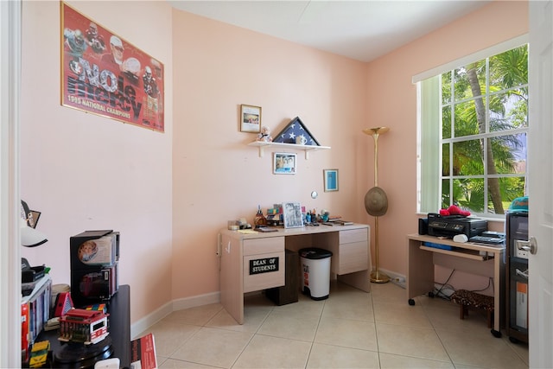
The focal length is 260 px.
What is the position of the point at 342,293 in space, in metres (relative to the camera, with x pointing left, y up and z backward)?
(-0.73, -1.21, -2.94)

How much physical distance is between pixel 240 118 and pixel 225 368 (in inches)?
86.1

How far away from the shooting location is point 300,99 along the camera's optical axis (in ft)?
10.5

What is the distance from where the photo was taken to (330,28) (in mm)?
2850

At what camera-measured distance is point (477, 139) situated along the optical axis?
2.69m

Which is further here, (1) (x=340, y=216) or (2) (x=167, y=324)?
(1) (x=340, y=216)

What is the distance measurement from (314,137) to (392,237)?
160 cm

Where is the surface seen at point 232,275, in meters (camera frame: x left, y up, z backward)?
(0.39, -0.81, -2.38)

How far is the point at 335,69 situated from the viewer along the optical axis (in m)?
3.46

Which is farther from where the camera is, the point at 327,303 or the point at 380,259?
the point at 380,259

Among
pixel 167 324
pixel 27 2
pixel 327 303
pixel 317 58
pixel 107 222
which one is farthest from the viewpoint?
pixel 317 58

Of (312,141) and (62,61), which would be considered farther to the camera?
(312,141)

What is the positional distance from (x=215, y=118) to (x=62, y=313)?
2045 mm

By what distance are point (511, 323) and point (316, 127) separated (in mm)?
2535

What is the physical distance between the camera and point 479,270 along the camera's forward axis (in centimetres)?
255

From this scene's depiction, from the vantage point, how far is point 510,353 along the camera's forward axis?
183 cm

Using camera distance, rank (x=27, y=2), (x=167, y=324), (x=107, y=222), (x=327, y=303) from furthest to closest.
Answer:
(x=327, y=303) > (x=167, y=324) > (x=107, y=222) > (x=27, y=2)

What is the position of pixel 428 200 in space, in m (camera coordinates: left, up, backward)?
(-1.75, -0.19, -3.05)

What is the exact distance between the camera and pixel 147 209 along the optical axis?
87.4 inches

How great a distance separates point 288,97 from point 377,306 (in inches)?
95.7

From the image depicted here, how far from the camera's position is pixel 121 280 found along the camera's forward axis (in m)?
2.01

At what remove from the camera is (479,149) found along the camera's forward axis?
2.68 metres

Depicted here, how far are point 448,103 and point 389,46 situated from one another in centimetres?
100
